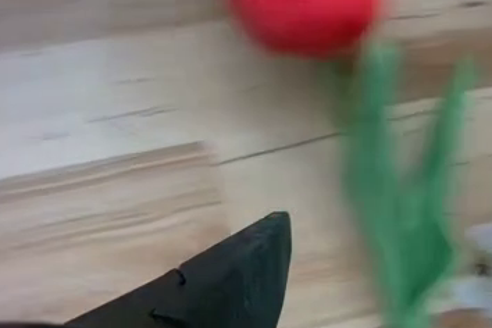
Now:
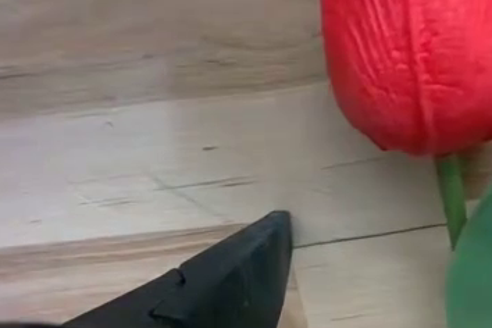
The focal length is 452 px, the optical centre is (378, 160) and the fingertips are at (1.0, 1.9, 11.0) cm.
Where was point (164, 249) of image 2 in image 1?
[99, 177]
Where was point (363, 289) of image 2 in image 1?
[276, 196]
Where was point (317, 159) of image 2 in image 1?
[225, 86]
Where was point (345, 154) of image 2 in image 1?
[246, 81]
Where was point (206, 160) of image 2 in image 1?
[133, 92]
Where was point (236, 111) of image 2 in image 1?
[156, 47]
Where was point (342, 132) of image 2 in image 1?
[243, 62]
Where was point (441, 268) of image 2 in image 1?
[338, 173]
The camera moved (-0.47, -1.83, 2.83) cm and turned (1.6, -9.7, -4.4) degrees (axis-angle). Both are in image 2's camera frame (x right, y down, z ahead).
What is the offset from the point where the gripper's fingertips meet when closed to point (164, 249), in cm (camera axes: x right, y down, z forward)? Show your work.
Match in image 1: (99, 177)
Lens distortion: small
Corrected for the turn = (99, 177) rotated by (-1.6, 9.7, 4.4) degrees = (194, 171)
Disparity in y = 171 - 249 = -78 px
Pixels from centre = 171 - 160 = 11 px
Depth = (focal length × move down - pixels from centre × move ahead) / disparity = (452 × (-1.83) - 11 × 2.83) / (-78) = (-827.16 - 31.13) / (-78) = -858.29 / (-78) = 11.0 cm
Right of the camera = (x - centre x) × depth / focal length = (164 - 378) × 11.0 / 452 = -5.2 cm
Down from the camera = (y - centre y) × depth / focal length = (249 - 160) × 11.0 / 452 = 2.2 cm
From the fingertips = (right, down, depth) - fingertips = (-5.2, 2.2, 11.0) - (1.0, 1.9, 11.0) = (-6.2, 0.3, 0.0) cm
Between the fingers? no
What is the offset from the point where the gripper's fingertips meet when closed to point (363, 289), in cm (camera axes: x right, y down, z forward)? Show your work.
Match in image 1: (276, 196)
Lens distortion: small
Corrected for the turn = (276, 196) rotated by (-1.6, 9.7, 4.4) degrees = (351, 203)
Disparity in y = 203 - 289 = -86 px
Pixels from centre = 203 - 160 = 43 px
Depth = (focal length × move down - pixels from centre × move ahead) / disparity = (452 × (-1.83) - 43 × 2.83) / (-86) = (-827.16 - 121.69) / (-86) = -948.85 / (-86) = 11.0 cm
Right of the camera = (x - centre x) × depth / focal length = (363 - 378) × 11.0 / 452 = -0.4 cm
Down from the camera = (y - centre y) × depth / focal length = (289 - 160) × 11.0 / 452 = 3.1 cm
From the fingertips = (right, down, depth) - fingertips = (-0.4, 3.1, 11.0) - (1.0, 1.9, 11.0) = (-1.4, 1.2, 0.0) cm
Between the fingers? maybe
